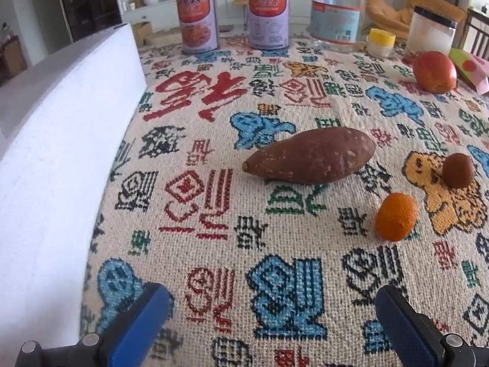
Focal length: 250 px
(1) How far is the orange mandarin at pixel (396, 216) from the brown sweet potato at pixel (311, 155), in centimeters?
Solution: approximately 6.6 cm
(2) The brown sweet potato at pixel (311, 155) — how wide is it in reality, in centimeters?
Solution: approximately 3.7 cm
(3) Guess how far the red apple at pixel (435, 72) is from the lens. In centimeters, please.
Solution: approximately 25.2 cm
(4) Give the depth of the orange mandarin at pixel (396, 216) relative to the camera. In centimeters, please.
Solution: approximately 13.8 cm
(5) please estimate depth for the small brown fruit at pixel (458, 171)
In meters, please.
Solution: approximately 0.170 m
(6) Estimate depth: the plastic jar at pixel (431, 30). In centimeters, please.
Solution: approximately 28.3 cm
